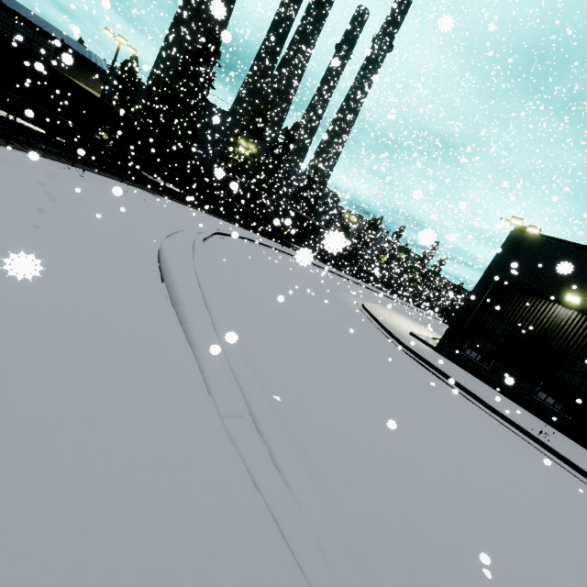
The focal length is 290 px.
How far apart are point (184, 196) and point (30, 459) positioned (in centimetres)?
3539

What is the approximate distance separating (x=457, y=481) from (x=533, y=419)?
10.5 metres

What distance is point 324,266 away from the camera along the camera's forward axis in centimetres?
3994

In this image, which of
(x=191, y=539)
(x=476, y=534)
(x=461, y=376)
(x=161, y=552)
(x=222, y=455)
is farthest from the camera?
(x=461, y=376)

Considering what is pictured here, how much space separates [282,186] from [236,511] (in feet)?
170

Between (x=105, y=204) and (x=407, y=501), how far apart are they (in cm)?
1245

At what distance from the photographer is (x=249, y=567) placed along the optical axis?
7.11 feet

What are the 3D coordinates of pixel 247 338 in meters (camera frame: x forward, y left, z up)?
(6.55, 1.03, -1.01)

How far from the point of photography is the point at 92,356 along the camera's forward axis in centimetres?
337

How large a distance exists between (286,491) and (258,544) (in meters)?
0.60

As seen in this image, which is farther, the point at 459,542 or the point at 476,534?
the point at 476,534

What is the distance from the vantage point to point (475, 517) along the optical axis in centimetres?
456

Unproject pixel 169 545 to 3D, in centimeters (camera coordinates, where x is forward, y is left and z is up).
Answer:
(205, 87, -176)

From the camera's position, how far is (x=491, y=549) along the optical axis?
4043 mm

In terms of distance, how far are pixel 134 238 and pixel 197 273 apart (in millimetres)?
2163

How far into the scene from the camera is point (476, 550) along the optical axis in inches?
153

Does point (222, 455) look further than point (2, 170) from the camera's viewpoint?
No

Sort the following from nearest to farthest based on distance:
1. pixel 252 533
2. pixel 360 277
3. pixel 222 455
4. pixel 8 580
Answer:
1. pixel 8 580
2. pixel 252 533
3. pixel 222 455
4. pixel 360 277

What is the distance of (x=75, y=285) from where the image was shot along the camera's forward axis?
15.1ft

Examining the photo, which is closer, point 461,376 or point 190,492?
point 190,492

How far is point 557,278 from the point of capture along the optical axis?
14.1 meters

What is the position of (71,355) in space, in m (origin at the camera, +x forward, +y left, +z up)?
(3.21, 2.43, -0.68)

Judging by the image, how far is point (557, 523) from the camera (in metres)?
5.69
